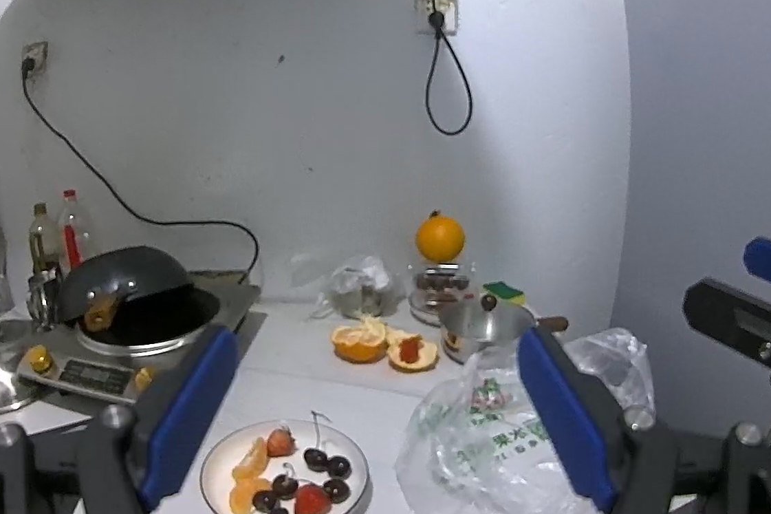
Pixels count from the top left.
Input: Jaw opening for the whole orange?
Output: 87 mm.
Input: Distance of the dark cherry at x=336, y=489 from the lens?
Output: 375 mm.
Input: Give the depth of the whole orange relative to the camera.
Output: 777 mm.
